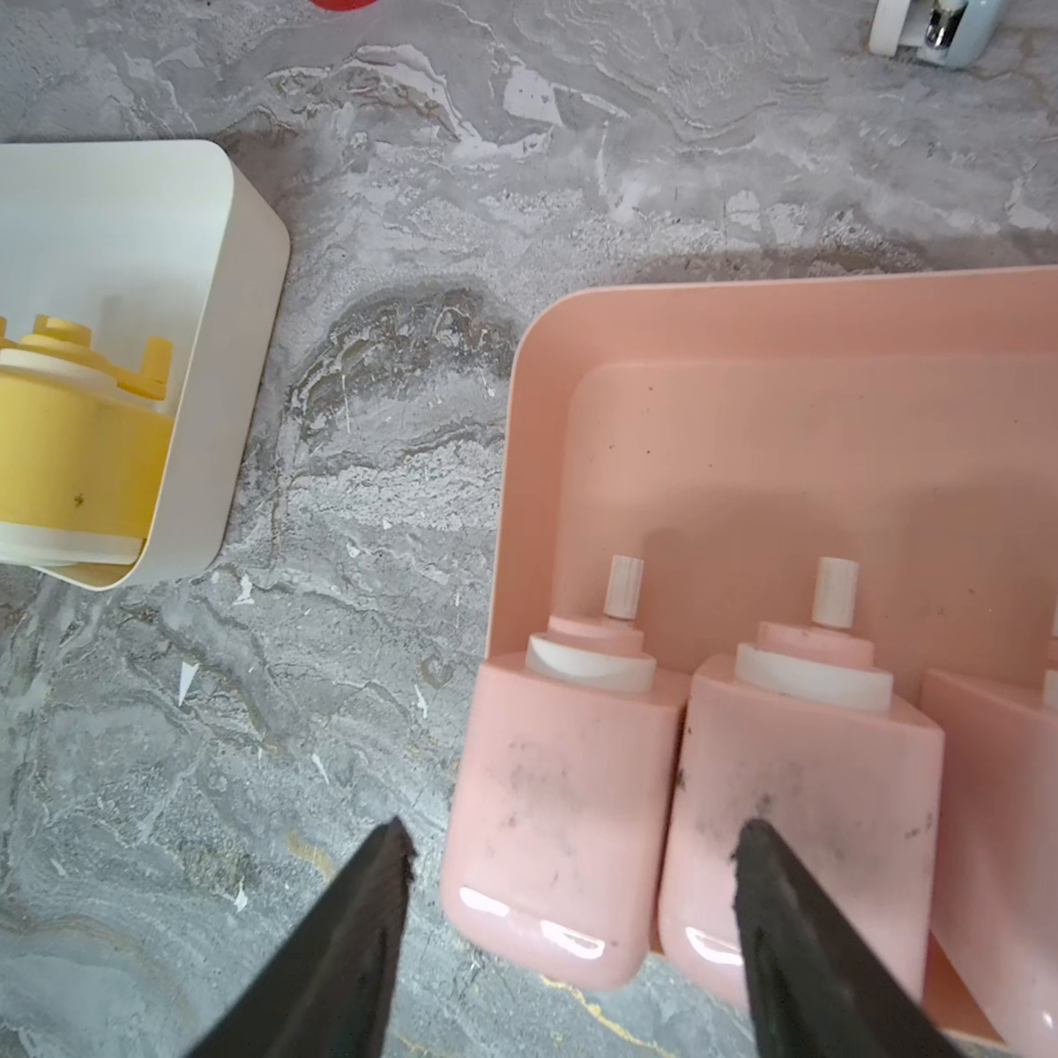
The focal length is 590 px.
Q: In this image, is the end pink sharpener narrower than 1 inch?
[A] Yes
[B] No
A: [B] No
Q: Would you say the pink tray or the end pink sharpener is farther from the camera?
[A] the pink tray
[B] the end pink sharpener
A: [A] the pink tray
